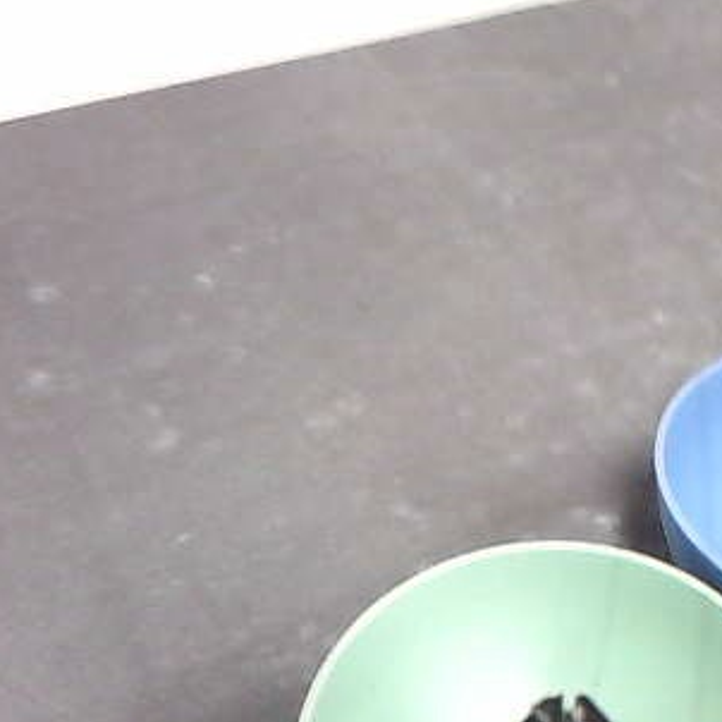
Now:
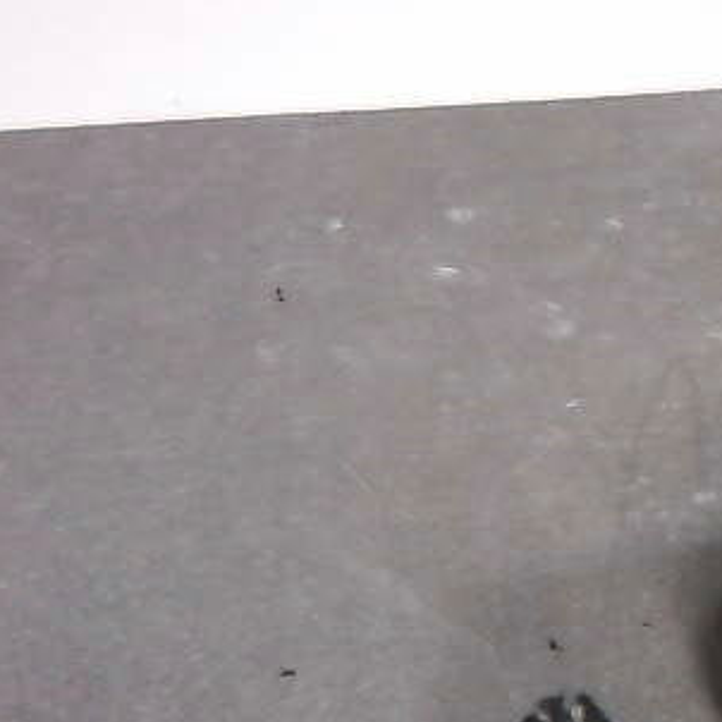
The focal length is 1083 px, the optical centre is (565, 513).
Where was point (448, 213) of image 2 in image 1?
[31, 293]
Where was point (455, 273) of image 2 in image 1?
[50, 380]
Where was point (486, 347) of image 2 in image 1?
[93, 480]
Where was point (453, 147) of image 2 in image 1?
[24, 187]
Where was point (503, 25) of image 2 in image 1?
[50, 28]
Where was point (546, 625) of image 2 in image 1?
out of view
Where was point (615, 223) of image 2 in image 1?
[206, 281]
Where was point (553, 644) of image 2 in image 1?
out of view
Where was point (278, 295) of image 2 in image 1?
out of view
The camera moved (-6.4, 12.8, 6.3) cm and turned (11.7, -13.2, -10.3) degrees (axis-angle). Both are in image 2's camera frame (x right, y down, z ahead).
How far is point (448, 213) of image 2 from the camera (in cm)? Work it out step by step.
In image 1: (31, 293)
Lens distortion: small
Corrected for the turn = (31, 293) rotated by (-11.7, 13.2, 10.3) degrees = (346, 464)
Parallax in y = 464 - 213 = 251 px
Pixels from centre = 464 - 513 = -49 px
Depth = (focal length * move down - pixels from centre * move ahead) / parallax = (1083 * 12.8 - (-49) * 6.3) / 251 = (13862.4 - (-308.7)) / 251 = 14171.1 / 251 = 56.5 cm
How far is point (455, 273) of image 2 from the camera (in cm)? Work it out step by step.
In image 1: (50, 380)
Lens distortion: small
Corrected for the turn = (50, 380) rotated by (-11.7, 13.2, 10.3) degrees = (343, 542)
Parallax in y = 542 - 273 = 269 px
Pixels from centre = 542 - 513 = 29 px
Depth = (focal length * move down - pixels from centre * move ahead) / parallax = (1083 * 12.8 - 29 * 6.3) / 269 = (13862.4 - 182.7) / 269 = 13679.7 / 269 = 50.9 cm
